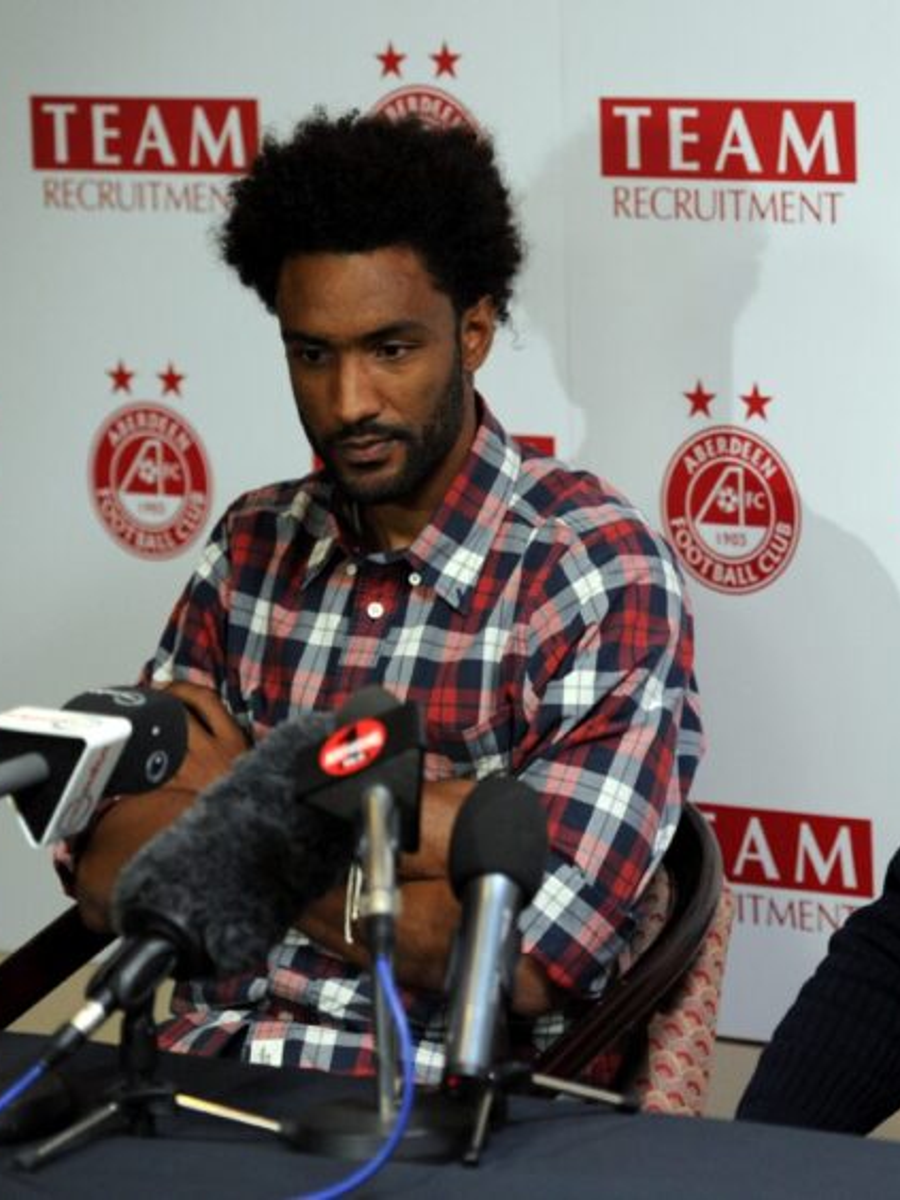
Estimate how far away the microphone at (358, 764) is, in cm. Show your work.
Opposite edges: (402, 698), (402, 850)
Real size across the line of sight ≈ 8.5 cm
Size in the image = 850 − 698 = 152 px
Focal length ≈ 5080 px
Depth = focal length × real size / size in the image = 5080 × 8.5 / 152 = 284.1 cm
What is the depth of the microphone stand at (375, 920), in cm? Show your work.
Opposite edges: (390, 789), (307, 1151)
Real size across the line of sight ≈ 21.5 cm
Size in the image = √((390 − 307)² + (1151 − 789)²) = 371 px
Depth = focal length × real size / size in the image = 5080 × 21.5 / 371 = 294.4 cm
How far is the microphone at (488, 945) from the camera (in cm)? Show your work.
Opposite edges: (504, 775), (482, 1079)
Real size across the line of sight ≈ 16.9 cm
Size in the image = √((504 − 482)² + (1079 − 775)²) = 305 px
Depth = focal length × real size / size in the image = 5080 × 16.9 / 305 = 281.5 cm
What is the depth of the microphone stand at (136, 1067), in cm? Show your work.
Opposite edges: (47, 1136), (283, 1136)
Real size across the line of sight ≈ 13.9 cm
Size in the image = 283 − 47 = 236 px
Depth = focal length × real size / size in the image = 5080 × 13.9 / 236 = 299.2 cm
